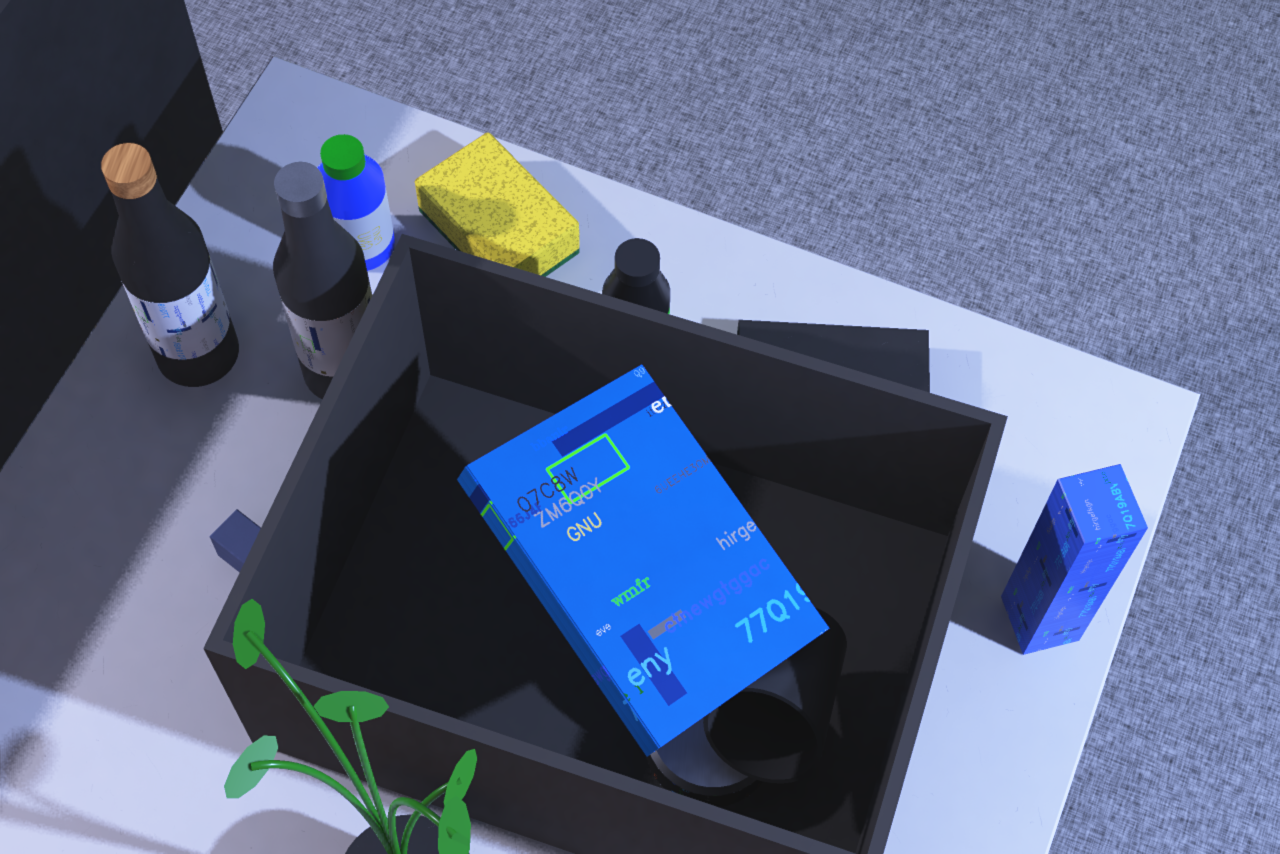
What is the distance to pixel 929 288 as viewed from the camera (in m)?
2.426

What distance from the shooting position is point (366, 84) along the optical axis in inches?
100.82

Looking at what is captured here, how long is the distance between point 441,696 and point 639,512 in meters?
0.216

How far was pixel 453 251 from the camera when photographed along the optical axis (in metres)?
1.212

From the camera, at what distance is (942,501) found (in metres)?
1.268

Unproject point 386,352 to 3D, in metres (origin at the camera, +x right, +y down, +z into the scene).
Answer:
(-0.165, -0.049, 1.235)

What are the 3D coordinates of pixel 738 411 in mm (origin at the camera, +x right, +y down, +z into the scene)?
(65, -10, 1255)

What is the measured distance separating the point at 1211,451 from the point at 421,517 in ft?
4.347

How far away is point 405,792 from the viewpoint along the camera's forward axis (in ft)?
3.982

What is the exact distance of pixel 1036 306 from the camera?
7.926 feet

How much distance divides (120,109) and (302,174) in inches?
14.73

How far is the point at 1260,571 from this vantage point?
225.0 centimetres

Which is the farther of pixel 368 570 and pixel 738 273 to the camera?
pixel 738 273

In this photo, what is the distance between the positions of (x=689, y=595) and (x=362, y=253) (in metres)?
0.325

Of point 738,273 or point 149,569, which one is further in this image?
point 738,273

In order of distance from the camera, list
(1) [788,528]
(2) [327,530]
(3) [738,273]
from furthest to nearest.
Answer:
(3) [738,273] → (1) [788,528] → (2) [327,530]

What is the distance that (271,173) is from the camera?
1.443 metres
